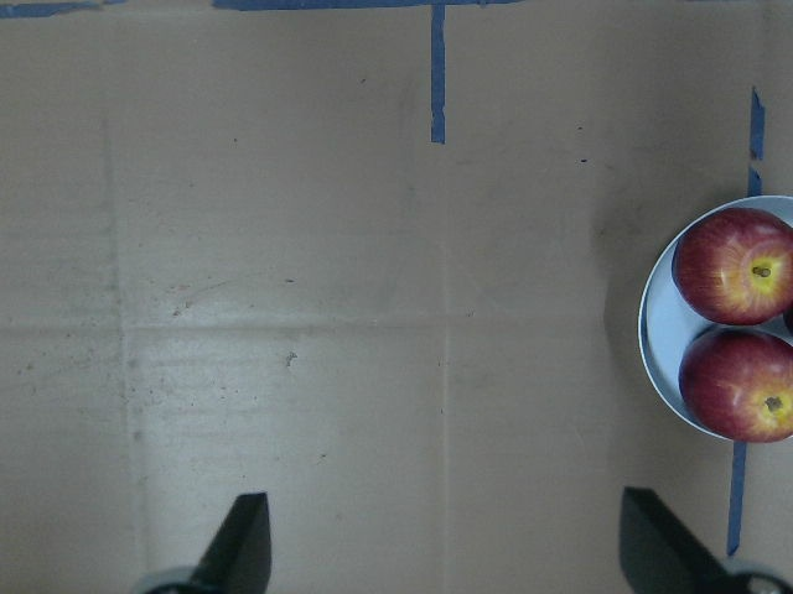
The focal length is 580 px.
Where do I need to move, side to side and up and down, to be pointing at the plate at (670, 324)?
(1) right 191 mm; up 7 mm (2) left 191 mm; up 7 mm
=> 1
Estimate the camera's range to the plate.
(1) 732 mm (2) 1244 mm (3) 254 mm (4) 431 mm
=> 4
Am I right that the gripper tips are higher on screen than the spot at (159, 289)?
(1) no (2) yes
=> 1
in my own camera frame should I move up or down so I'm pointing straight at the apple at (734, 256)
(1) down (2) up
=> 2
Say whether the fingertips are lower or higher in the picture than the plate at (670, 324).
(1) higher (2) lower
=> 2
